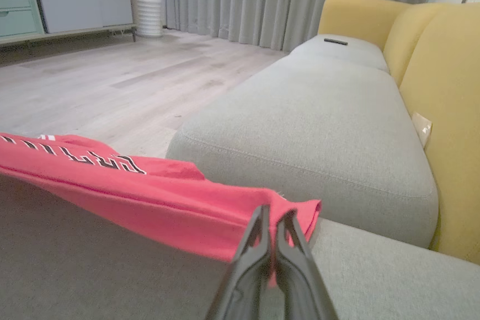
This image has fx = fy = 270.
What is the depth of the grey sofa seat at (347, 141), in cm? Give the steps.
Actual size ≈ 49.8 cm
Edge pixels: (218, 99), (430, 169)
Size in the image = √((430 − 218)² + (169 − 99)²) = 223 px
Depth = focal length × actual size / size in the image = 270 × 49.8 / 223 = 60.3 cm
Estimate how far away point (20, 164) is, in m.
0.19
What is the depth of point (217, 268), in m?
0.24
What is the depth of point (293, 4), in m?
3.08
